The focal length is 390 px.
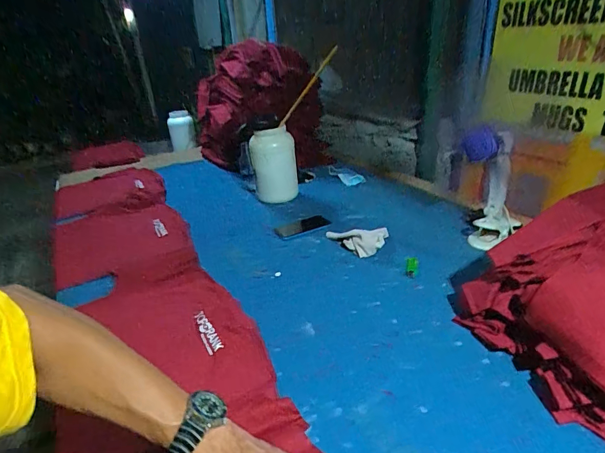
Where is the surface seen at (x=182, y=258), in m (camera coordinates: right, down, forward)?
(-0.318, 0.087, 1.047)

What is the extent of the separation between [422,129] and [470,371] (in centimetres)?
120.3

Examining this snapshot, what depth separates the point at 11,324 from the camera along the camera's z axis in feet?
1.085

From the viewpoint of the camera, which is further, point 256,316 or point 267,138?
point 267,138

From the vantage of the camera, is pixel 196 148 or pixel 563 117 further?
pixel 196 148

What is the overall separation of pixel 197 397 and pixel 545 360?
52.9 centimetres

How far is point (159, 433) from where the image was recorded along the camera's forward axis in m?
0.380

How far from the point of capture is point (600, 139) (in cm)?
107.2

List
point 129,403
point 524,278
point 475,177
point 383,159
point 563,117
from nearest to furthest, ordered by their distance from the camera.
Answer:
point 129,403, point 524,278, point 563,117, point 475,177, point 383,159

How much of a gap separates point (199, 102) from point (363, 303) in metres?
1.589

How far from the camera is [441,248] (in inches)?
40.25

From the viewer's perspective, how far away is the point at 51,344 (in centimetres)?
36.4

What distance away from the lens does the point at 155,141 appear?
7.920 ft

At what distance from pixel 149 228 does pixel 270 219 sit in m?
0.388

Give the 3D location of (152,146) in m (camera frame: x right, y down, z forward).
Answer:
(-0.941, -0.499, 2.463)

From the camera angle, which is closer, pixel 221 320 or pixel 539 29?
pixel 221 320

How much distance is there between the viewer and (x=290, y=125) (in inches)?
67.79

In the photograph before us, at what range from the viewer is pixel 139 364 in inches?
15.75

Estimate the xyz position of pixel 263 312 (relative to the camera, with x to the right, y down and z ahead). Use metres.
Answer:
(-0.084, 0.188, 0.859)

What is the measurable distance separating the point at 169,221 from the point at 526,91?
118.7 centimetres

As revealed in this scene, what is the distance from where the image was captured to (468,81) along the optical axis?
144.3 cm

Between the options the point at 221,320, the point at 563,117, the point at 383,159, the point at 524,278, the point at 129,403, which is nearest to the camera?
the point at 129,403

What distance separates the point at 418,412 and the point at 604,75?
3.328 ft
